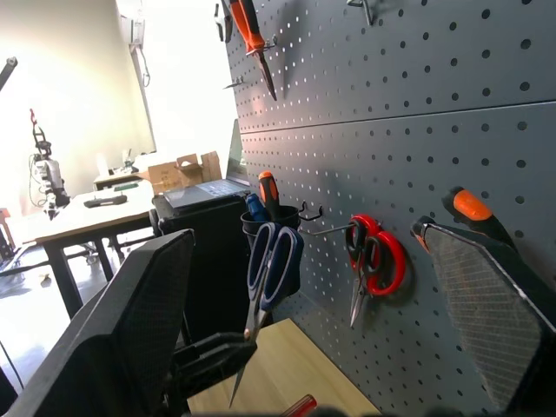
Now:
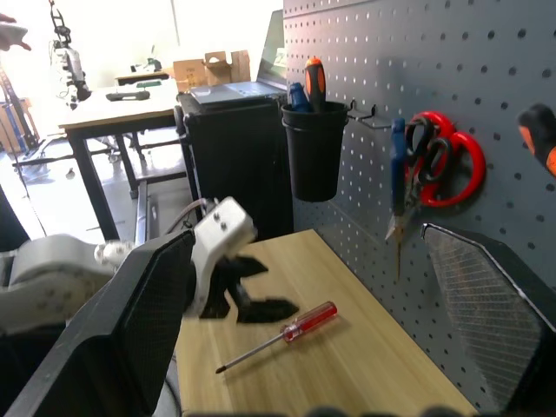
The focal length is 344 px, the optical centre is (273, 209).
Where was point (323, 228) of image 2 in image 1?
[298, 317]
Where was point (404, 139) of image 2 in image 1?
[344, 239]
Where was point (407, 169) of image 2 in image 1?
[353, 263]
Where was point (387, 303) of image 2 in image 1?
[365, 389]
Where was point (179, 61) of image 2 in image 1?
[153, 165]
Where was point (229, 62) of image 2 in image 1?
[200, 163]
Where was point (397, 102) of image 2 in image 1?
[337, 205]
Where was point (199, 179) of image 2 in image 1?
hidden
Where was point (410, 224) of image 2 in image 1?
[367, 310]
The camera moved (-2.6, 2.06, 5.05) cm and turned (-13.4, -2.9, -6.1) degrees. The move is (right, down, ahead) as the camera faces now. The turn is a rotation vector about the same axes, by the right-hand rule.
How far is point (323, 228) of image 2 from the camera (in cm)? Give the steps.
Same point in image 1: (298, 317)
Lens distortion: small
With the camera's turn undone = (298, 317) rotated by (13.4, 2.9, 6.1) degrees = (307, 236)
Disparity in x = 307 - 323 = -16 px
Pixels from centre = 307 - 273 = 34 px
Depth = (focal length * move right - pixels from centre * move ahead) / disparity = (344 * (-2.6) - 34 * 5.05) / (-16) = (-894.4 - 171.7) / (-16) = -1066.1 / (-16) = 66.6 cm
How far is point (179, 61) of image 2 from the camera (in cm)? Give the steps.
Same point in image 1: (153, 165)
Lens distortion: small
With the camera's turn undone = (153, 165) rotated by (13.4, 2.9, 6.1) degrees = (175, 68)
Disparity in y = 68 - 61 = 7 px, too small to triangulate
Estimated depth ≈ 139.1 cm
